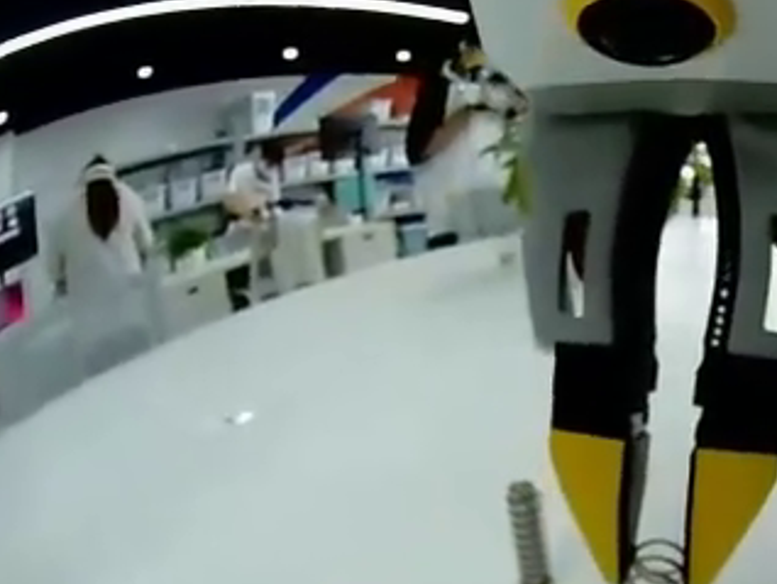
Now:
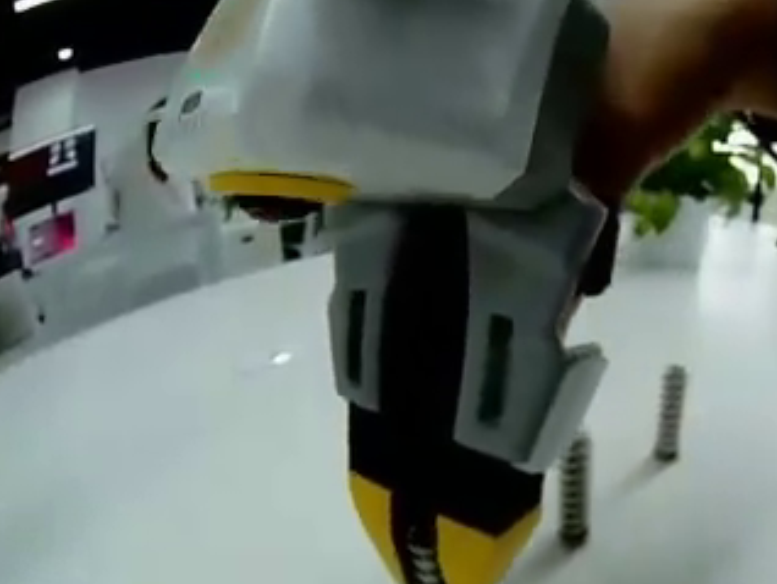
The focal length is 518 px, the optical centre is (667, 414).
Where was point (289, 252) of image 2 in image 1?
[238, 300]
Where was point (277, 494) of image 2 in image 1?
[247, 567]
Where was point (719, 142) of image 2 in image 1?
hidden
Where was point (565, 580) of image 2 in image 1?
out of view
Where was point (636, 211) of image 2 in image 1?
hidden
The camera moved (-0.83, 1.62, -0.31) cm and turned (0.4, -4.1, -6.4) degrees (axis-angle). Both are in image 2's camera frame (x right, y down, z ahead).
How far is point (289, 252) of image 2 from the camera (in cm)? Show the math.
In image 1: (238, 300)
Lens distortion: too large to triangulate
Estimated depth ≈ 206.2 cm
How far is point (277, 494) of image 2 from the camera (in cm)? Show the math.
In image 1: (247, 567)
Lens distortion: too large to triangulate
Estimated depth ≈ 23.2 cm
